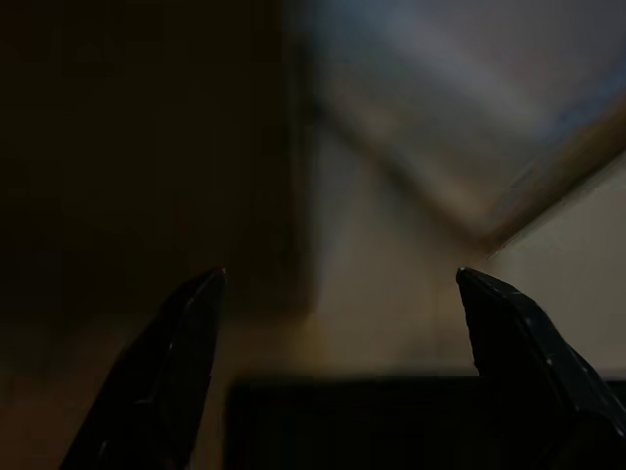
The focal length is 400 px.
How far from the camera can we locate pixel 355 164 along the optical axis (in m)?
0.83

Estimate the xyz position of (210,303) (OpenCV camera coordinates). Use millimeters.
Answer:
(-27, 18, 102)

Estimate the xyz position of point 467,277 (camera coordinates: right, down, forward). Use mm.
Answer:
(40, 12, 107)

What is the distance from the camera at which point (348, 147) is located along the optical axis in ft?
2.72

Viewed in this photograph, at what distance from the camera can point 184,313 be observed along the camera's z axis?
85 millimetres

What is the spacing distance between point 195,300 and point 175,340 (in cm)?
1.5

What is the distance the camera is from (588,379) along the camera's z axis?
0.07 meters

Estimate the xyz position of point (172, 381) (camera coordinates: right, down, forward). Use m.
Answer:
(-0.027, 0.028, 0.075)

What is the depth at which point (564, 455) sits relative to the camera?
0.07 m

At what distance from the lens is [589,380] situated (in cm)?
6.9

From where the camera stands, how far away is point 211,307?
103 mm

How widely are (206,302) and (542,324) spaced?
0.246ft

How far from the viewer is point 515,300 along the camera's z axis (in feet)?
0.28

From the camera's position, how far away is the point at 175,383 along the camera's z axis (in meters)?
0.08
